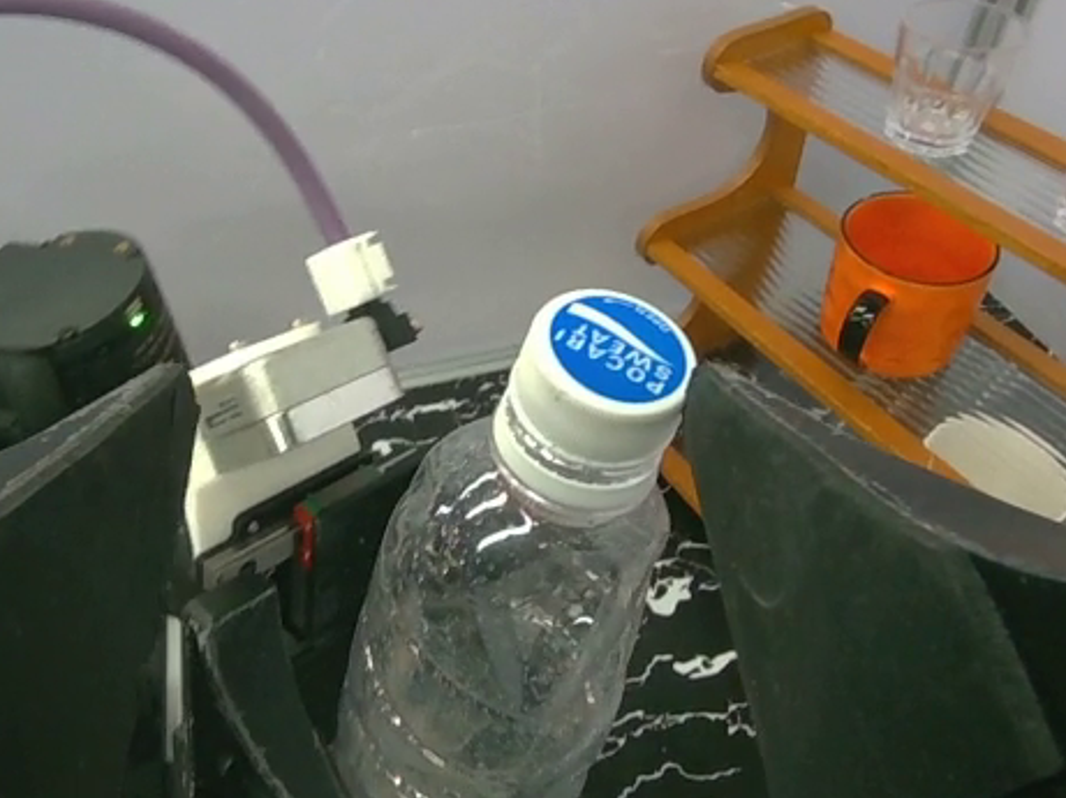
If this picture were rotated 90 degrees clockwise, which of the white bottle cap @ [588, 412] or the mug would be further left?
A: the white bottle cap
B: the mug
A
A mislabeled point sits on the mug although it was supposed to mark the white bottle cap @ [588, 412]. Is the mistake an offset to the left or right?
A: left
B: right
B
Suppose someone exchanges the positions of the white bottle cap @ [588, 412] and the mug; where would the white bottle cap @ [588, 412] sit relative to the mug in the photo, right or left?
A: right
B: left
A
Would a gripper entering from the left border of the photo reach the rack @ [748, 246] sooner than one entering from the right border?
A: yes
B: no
B
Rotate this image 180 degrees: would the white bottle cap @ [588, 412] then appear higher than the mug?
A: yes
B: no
A
